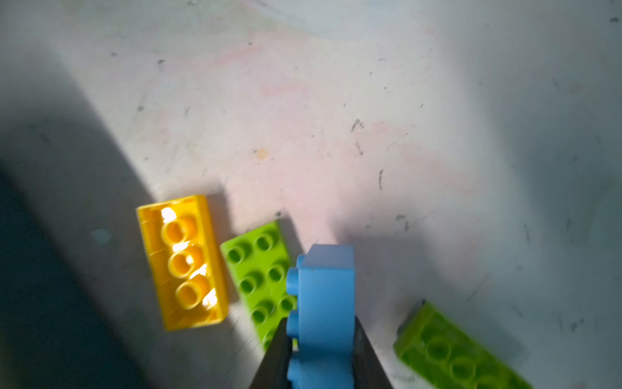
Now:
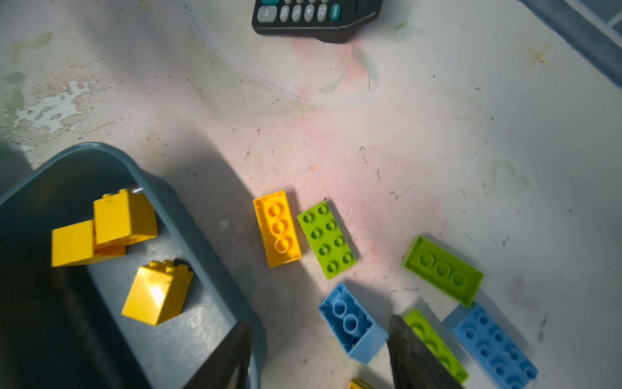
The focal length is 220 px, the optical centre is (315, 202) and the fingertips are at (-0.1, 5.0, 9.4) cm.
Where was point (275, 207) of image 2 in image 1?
[182, 225]
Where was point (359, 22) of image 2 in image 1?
out of view
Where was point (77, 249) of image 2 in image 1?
out of view
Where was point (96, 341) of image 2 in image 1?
out of view
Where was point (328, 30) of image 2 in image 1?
out of view
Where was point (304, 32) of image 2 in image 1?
out of view
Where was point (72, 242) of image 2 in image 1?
out of view
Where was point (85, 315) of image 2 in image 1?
out of view
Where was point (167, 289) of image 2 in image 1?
out of view
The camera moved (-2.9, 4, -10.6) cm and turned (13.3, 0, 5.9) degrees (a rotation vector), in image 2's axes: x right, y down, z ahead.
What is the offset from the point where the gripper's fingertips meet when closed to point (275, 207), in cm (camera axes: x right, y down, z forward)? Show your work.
In image 1: (182, 225)
Lens distortion: small
Without the rotation = (182, 225) rotated by (-13.3, 0, -5.9) degrees = (180, 294)
Shift in x = 180 - 275 = -95 px
Pixels from centre = 180 - 315 = -135 px
Depth = (focal length · move right - pixels from centre · move ahead) / shift = (220 · (-2.9) - (-135) · (-10.6)) / (-95) = (-638 - 1431) / (-95) = -2069 / (-95) = 21.8 cm
Right of the camera = (x - centre x) · depth / focal length = (275 - 315) · 21.8 / 220 = -4.0 cm
Down from the camera = (y - centre y) · depth / focal length = (207 - 202) · 21.8 / 220 = 0.5 cm
Offset = (right, down, depth) - fingertips = (-4.0, 0.5, 21.8) - (-0.1, 5.0, 9.4) = (-3.9, -4.5, 12.4) cm
If I closed now, would that point be between the fingertips? no
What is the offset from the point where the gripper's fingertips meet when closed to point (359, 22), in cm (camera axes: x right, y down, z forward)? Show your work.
In image 1: out of view, so can't triangulate
Estimated depth ≈ 22.1 cm
Right of the camera ≈ 4.5 cm
Down from the camera ≈ -17.0 cm
Offset = (right, down, depth) - fingertips = (4.5, -17.0, 22.1) - (-0.1, 5.0, 9.4) = (4.6, -22.0, 12.7) cm
If I closed now, would that point be between the fingertips? no
